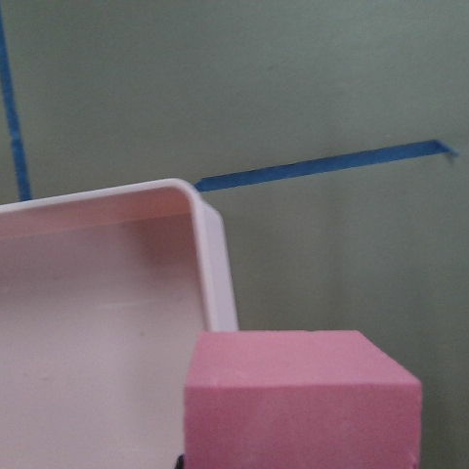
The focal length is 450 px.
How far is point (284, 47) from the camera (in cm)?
32.5
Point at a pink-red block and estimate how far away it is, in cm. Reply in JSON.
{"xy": [276, 400], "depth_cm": 9.2}
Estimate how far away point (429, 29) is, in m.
0.312
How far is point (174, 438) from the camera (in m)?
0.335
